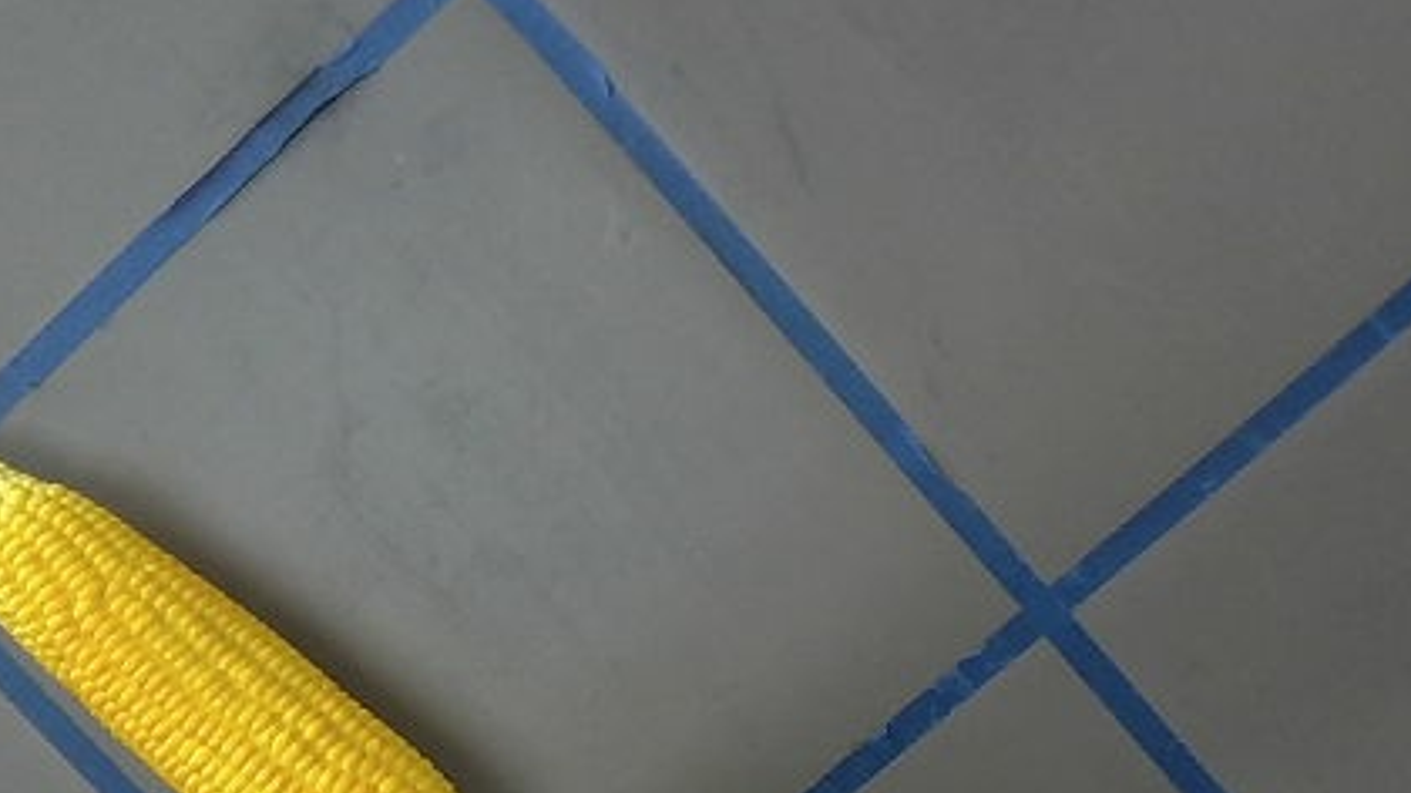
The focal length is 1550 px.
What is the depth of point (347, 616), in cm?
44.5
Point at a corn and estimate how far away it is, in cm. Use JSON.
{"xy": [206, 693], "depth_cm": 40.3}
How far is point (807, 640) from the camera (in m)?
0.45
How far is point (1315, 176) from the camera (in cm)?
42.4
